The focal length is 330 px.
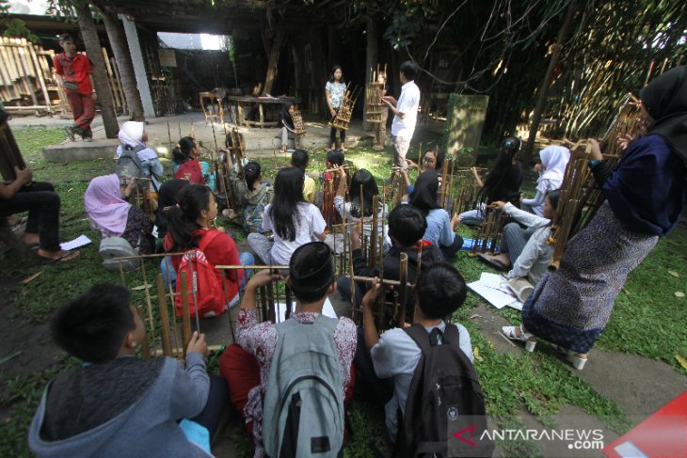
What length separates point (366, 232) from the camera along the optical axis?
11.4 feet

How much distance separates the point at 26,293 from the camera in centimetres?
296

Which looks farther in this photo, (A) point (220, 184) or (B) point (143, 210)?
(A) point (220, 184)

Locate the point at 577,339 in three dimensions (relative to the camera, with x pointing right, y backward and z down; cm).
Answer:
(164, -231, 78)

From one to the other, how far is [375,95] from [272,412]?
684cm

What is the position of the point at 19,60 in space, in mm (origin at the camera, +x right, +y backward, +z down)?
(-10070, -10234, -5232)

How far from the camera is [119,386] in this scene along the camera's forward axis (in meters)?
1.15

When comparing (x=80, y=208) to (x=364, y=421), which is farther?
(x=80, y=208)

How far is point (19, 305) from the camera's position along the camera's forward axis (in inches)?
112

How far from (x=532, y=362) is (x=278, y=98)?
8.65 meters

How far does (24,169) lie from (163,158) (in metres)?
3.97

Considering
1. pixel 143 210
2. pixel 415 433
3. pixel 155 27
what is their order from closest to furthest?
pixel 415 433 < pixel 143 210 < pixel 155 27

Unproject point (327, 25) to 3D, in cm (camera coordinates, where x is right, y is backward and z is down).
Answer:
(-48, -1026, -633)

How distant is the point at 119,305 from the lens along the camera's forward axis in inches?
50.3

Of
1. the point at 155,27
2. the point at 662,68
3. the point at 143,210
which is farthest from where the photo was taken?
the point at 155,27

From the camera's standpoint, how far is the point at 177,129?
8.82m

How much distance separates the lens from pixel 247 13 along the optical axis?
9.56 m

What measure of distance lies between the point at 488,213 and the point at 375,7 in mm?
6049

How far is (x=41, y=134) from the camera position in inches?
344

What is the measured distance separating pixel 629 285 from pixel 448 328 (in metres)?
3.13

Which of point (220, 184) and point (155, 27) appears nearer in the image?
point (220, 184)

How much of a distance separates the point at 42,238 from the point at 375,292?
3607 mm

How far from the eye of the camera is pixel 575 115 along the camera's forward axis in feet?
24.1
